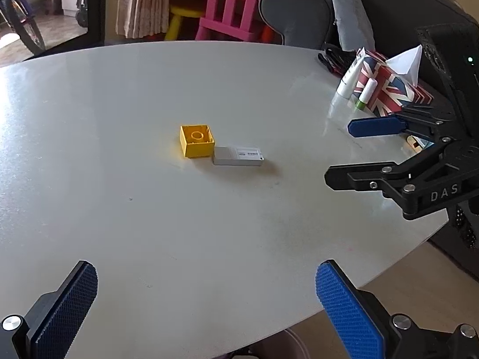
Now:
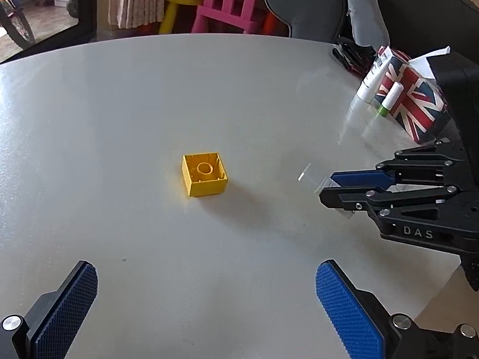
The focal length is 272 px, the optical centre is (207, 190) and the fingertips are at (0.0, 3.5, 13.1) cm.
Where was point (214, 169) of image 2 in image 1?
[205, 136]
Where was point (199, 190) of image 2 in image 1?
[193, 152]
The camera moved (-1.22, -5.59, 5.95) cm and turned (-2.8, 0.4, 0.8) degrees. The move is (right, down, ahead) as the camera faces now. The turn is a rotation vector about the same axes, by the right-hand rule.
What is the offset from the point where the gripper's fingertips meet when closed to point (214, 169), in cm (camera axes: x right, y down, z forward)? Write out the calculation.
Match in image 1: (205, 136)
Lens distortion: small
Without the rotation = (205, 136) rotated by (2.8, -0.4, -0.8) degrees = (202, 122)
Shift in y = 122 − 169 = -47 px
Pixels from centre = 122 − 190 = -68 px
Depth = (focal length × move down − pixels from centre × move ahead) / shift = (272 × (-5.59) − (-68) × 5.95) / (-47) = (-1520.48 − (-404.6)) / (-47) = -1115.88 / (-47) = 23.7 cm
Right of the camera = (x − centre x) × depth / focal length = (214 − 207) × 23.7 / 272 = 0.6 cm
Down from the camera = (y − centre y) × depth / focal length = (169 − 190) × 23.7 / 272 = -1.8 cm
From the fingertips = (right, down, depth) − fingertips = (0.6, -1.8, 23.7) − (0.0, 3.5, 13.1) = (0.6, -5.3, 10.6) cm
Between the fingers? no
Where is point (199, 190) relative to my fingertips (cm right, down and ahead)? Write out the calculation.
Match in image 1: (193, 152)
Lens distortion: small
Without the rotation = (193, 152) rotated by (2.8, -0.4, -0.8) degrees = (190, 139)
Shift in y = 139 − 190 = -51 px
Pixels from centre = 139 − 190 = -51 px
Depth = (focal length × move down − pixels from centre × move ahead) / shift = (272 × (-5.59) − (-51) × 5.95) / (-51) = (-1520.48 − (-303.45)) / (-51) = -1217.03 / (-51) = 23.9 cm
Right of the camera = (x − centre x) × depth / focal length = (199 − 207) × 23.9 / 272 = -0.7 cm
Down from the camera = (y − centre y) × depth / focal length = (190 − 190) × 23.9 / 272 = 0.0 cm
From the fingertips = (right, down, depth) − fingertips = (-0.7, 0.0, 23.9) − (0.0, 3.5, 13.1) = (-0.7, -3.5, 10.8) cm
Between the fingers? no
